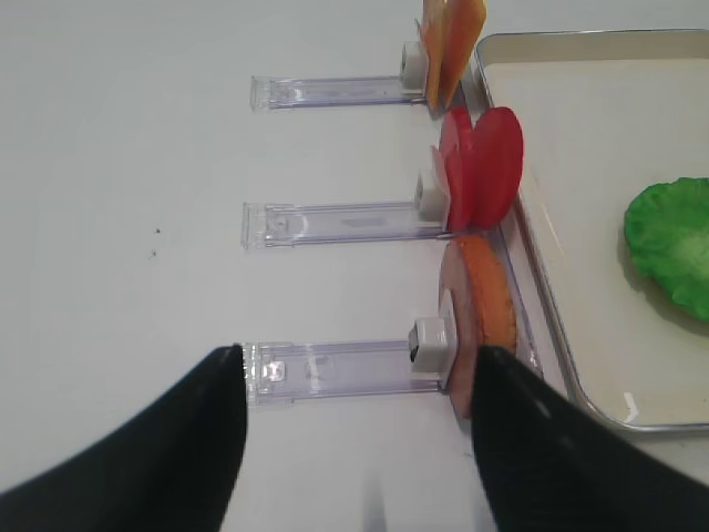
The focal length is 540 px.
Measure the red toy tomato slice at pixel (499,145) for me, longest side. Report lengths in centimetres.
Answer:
7.8 cm
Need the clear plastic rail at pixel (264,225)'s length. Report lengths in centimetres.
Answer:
14.5 cm
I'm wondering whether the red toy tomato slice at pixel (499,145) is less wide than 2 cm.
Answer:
no
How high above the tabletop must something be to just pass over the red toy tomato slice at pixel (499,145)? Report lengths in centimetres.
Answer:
7.9 cm
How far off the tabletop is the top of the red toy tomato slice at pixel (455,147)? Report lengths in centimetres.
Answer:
7.9 cm
